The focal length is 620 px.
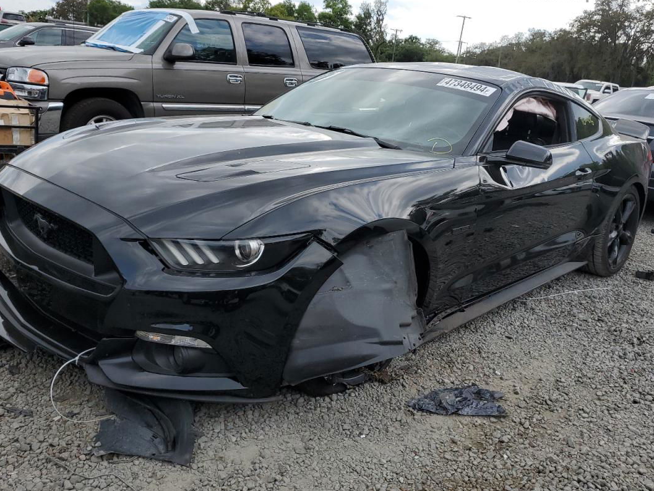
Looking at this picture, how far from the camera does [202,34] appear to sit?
7.16 meters

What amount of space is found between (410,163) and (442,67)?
144 cm

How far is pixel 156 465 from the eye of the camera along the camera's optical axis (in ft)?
7.55

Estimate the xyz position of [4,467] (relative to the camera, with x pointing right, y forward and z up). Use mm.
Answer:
(-1150, 2195, -789)

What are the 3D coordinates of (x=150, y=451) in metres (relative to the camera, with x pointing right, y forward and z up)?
(-0.67, 2.32, -0.77)

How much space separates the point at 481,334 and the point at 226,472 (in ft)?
6.61

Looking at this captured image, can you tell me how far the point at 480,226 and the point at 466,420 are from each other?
0.99 metres

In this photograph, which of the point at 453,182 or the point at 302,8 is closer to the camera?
the point at 453,182

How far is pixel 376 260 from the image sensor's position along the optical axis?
2730 millimetres

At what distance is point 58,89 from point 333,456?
5.13m

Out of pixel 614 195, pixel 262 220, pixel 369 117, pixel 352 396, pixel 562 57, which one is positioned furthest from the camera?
pixel 562 57

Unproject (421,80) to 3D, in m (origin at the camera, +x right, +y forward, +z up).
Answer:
(0.60, 3.87, 1.04)

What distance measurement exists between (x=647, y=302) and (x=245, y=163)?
3.53 meters

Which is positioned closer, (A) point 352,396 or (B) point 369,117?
(A) point 352,396

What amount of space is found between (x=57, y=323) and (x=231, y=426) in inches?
32.4

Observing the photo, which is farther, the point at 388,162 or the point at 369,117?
the point at 369,117

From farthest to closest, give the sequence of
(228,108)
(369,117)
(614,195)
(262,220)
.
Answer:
(228,108), (614,195), (369,117), (262,220)

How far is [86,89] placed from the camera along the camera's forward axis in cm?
637

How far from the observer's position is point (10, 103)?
5278 mm

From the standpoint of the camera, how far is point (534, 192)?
3.67 metres

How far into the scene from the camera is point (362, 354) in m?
2.62

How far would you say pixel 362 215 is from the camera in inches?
102

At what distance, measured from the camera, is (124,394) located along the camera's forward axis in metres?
2.44
